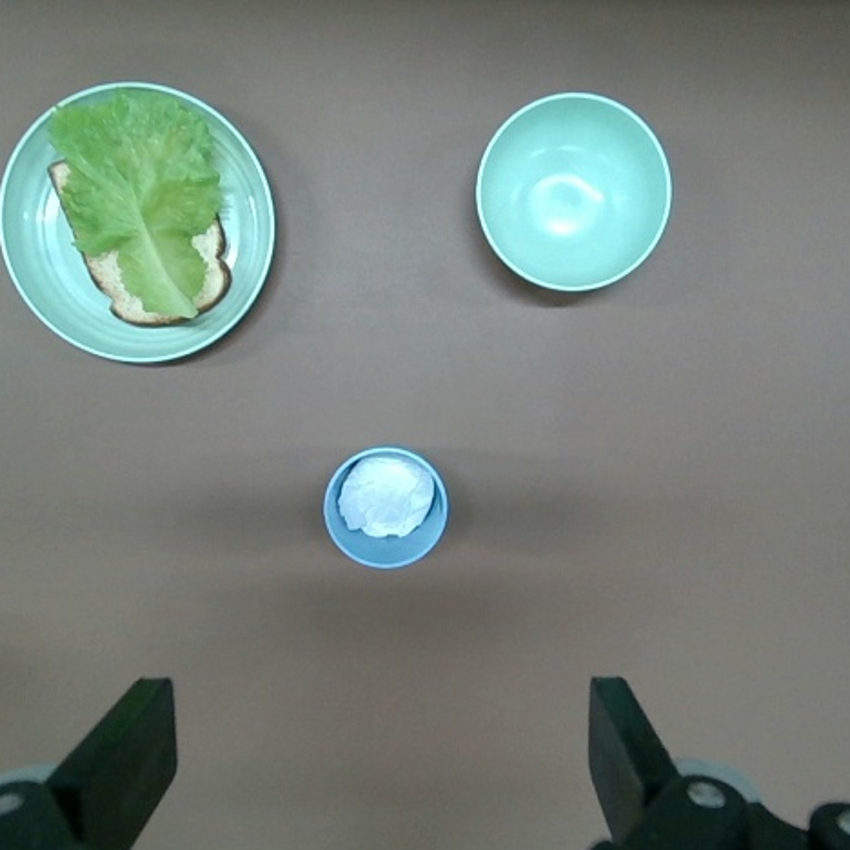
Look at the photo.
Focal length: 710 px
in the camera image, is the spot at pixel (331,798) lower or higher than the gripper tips The spot at pixel (331,798) is lower in the camera image.
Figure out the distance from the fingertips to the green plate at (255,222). The green plate at (255,222) is 43.5 centimetres away.
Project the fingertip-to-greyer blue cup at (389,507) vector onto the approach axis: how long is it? 34.0 centimetres more.
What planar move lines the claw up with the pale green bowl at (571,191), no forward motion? Slide 11.5 centimetres right and 20.5 centimetres up.
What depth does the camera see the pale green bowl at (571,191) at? The depth is 52.1 centimetres.
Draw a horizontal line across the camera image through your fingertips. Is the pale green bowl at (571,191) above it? Yes.
